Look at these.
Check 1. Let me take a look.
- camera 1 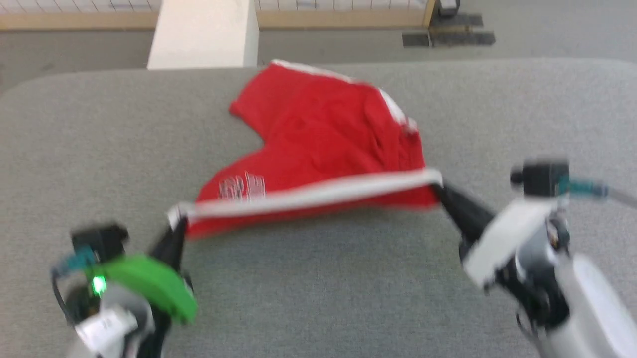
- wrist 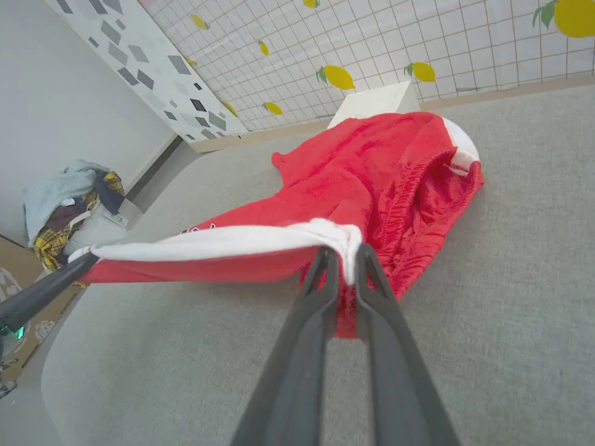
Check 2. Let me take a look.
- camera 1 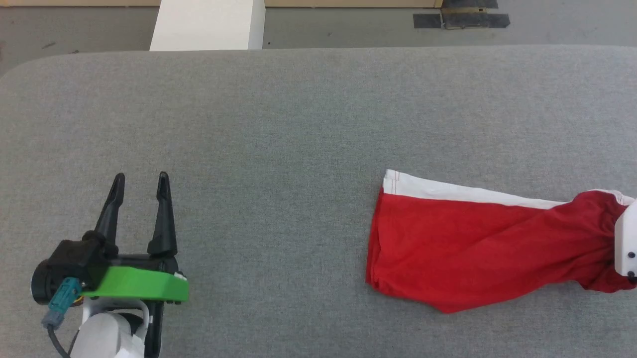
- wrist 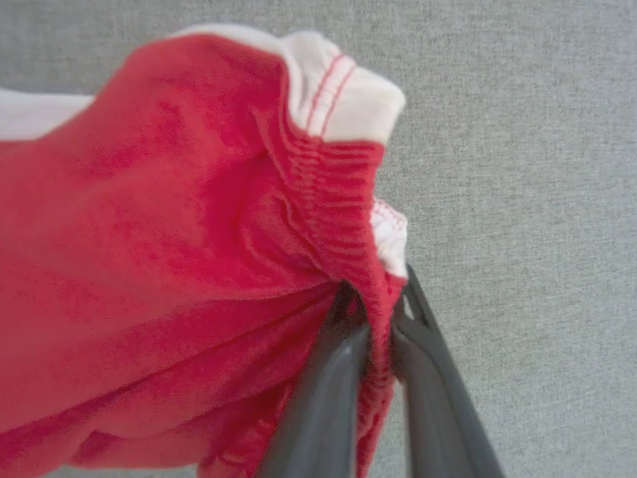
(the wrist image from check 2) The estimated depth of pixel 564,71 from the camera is 0.14m.
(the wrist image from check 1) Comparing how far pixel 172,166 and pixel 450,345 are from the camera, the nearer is pixel 450,345.
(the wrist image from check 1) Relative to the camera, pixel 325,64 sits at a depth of 0.89m.
